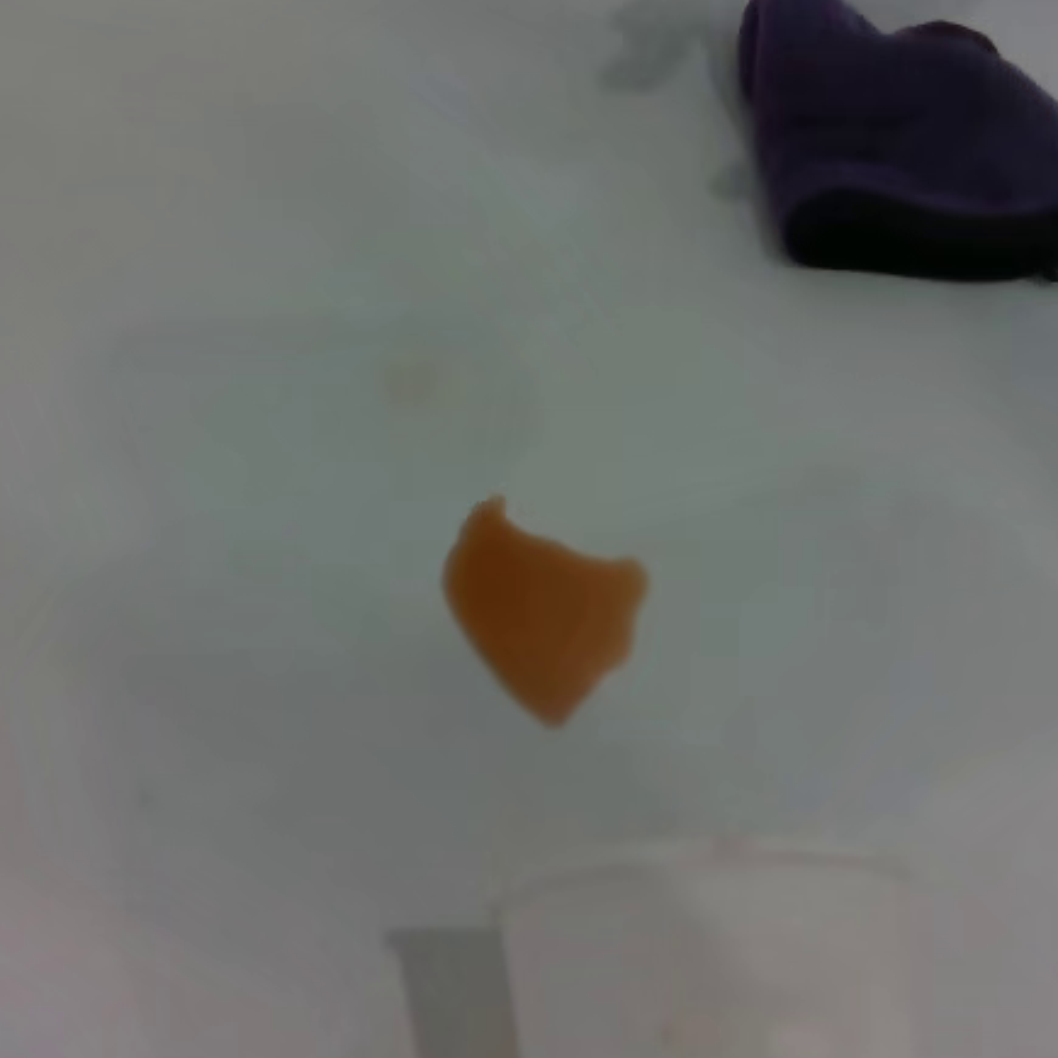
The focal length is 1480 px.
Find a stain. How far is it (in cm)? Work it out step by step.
Pixel: (546, 611)
Edge pixels: (446, 574), (624, 658)
Span in pixels = sqrt((624 - 446)^2 + (658 - 574)^2) = 197 px
Physical span: about 4.4 cm
Distance from the camera = focal length * physical span / span in pixels = 1480 * 4.4 / 197 = 33.1 cm
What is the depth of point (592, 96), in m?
0.44
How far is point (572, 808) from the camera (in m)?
0.30
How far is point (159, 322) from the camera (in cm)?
35.5
